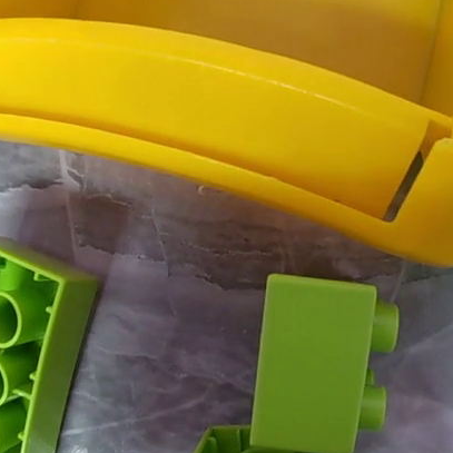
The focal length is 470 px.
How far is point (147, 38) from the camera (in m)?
0.065
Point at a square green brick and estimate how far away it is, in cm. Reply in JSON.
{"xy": [317, 394], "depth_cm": 8.0}
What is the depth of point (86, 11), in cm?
10.7
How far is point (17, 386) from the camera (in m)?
0.099
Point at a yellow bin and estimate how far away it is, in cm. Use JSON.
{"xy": [370, 88], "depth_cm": 6.4}
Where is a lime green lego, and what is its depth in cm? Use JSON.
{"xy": [20, 305], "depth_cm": 9.5}
